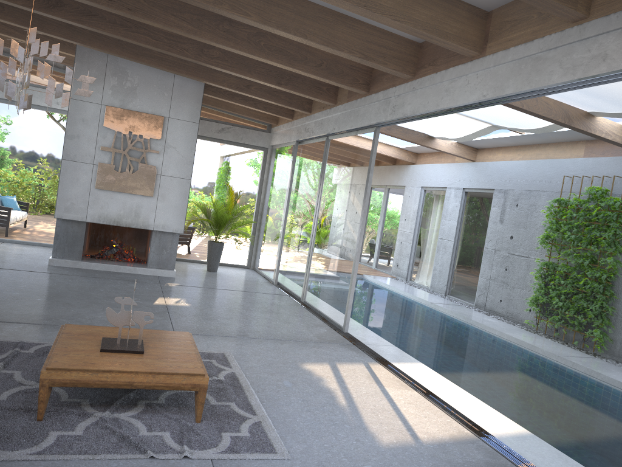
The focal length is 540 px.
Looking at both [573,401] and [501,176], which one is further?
[501,176]

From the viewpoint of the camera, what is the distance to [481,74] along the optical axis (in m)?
4.74

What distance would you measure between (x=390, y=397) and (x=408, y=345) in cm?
249

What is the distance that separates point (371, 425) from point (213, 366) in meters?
1.58

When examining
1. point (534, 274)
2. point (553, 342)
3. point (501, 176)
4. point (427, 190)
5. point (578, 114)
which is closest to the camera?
point (578, 114)

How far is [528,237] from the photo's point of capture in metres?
9.97

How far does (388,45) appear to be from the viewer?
18.8 ft

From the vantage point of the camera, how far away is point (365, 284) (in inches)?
503

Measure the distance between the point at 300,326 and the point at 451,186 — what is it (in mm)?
6850

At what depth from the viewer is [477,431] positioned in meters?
4.34

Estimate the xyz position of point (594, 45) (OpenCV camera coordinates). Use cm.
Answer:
(189, -125, 359)

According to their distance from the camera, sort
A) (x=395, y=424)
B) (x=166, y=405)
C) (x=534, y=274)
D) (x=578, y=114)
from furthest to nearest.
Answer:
(x=534, y=274)
(x=578, y=114)
(x=395, y=424)
(x=166, y=405)

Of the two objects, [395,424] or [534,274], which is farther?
[534,274]

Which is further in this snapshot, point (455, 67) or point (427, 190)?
point (427, 190)

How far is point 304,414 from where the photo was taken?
417 cm

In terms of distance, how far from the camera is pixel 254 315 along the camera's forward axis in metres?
7.35

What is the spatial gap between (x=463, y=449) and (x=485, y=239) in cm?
777

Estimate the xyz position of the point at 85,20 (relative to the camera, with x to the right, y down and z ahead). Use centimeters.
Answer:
(-287, -272, 688)

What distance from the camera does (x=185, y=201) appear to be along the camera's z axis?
9.25 m

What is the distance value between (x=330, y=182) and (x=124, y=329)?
15.0 feet

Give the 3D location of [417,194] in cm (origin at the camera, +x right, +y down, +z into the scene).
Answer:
(276, -102, 1397)

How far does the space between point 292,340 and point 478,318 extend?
4.86 metres

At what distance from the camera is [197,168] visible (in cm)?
1137
